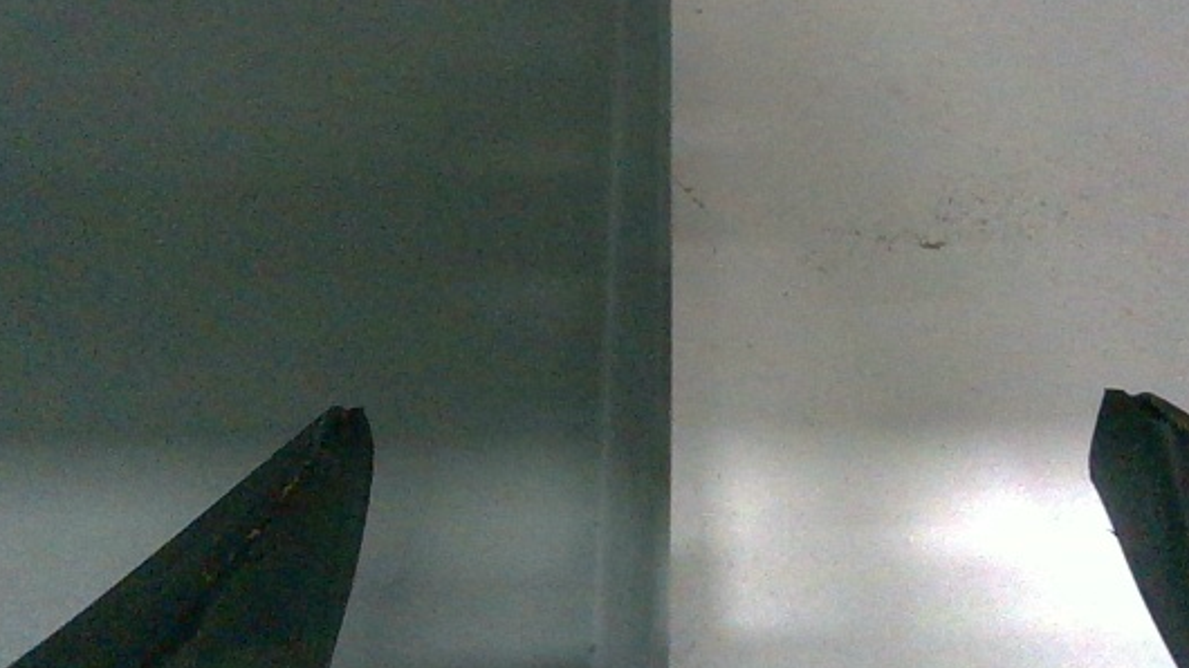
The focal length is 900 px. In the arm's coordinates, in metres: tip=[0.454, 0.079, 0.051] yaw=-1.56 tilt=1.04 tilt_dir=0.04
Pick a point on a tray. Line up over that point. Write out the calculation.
Tray: pixel (295, 115)
Going straight down, the gripper lands at: (721, 490)
Offset right in the picture ≈ -0.074 m
Offset up in the picture ≈ 0.066 m
Picture right, in the arm's axes = (cos(yaw), sin(yaw)) = (cos(-1.56), sin(-1.56)) = (0.011, -1.000)
Picture up, in the arm's axes = (-sin(yaw), cos(yaw)) = (1.000, 0.011)
Move = offset right * picture right + offset up * picture up = -0.074 * (0.011, -1.000) + 0.066 * (1.000, 0.011) = (0.065, 0.075) m
Target = tip + move = (0.454, 0.079) + (0.065, 0.075) = (0.519, 0.154) m
Distance to move = sqrt(0.065^2 + 0.075^2) = 0.099 m
Lined up already (within 0.02 m)? 0.099 >= 0.02, so no
